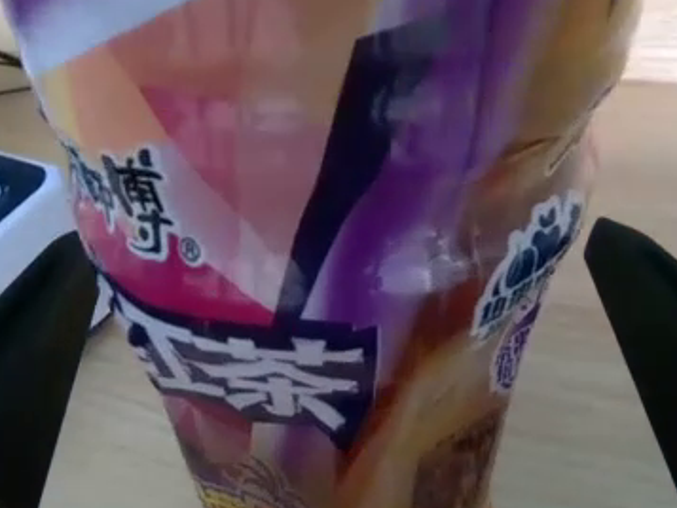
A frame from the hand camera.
- foreground pick, the surface at (x=137, y=444) vs the surface at (x=613, y=289): the surface at (x=613, y=289)
- foreground pick, the surface at (x=126, y=391) vs the surface at (x=61, y=486): the surface at (x=61, y=486)
- foreground pick, the surface at (x=653, y=294) vs the surface at (x=103, y=359): the surface at (x=653, y=294)
